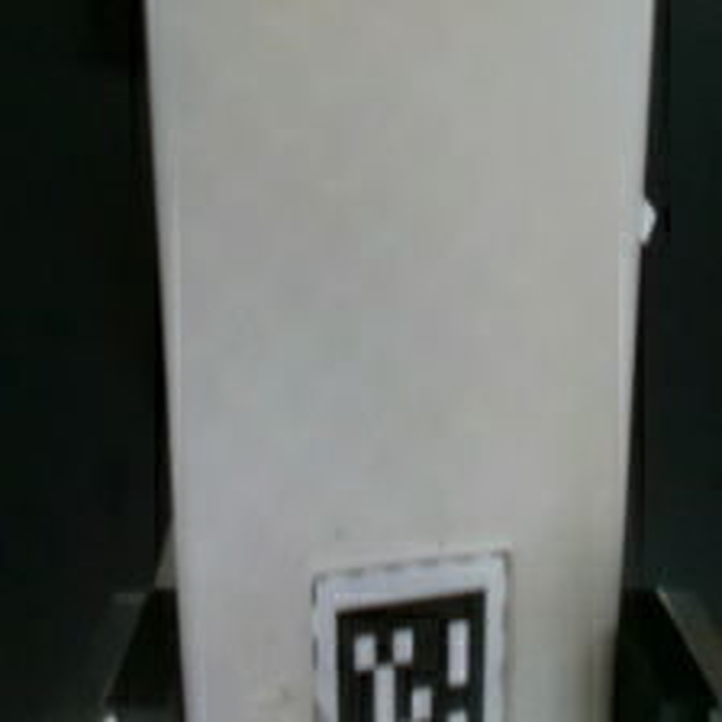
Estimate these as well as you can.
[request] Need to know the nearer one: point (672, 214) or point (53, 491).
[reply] point (53, 491)
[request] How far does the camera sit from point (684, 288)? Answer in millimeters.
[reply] 263 millimeters
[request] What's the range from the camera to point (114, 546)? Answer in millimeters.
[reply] 220 millimeters
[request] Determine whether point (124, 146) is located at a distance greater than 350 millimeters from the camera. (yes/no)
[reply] no
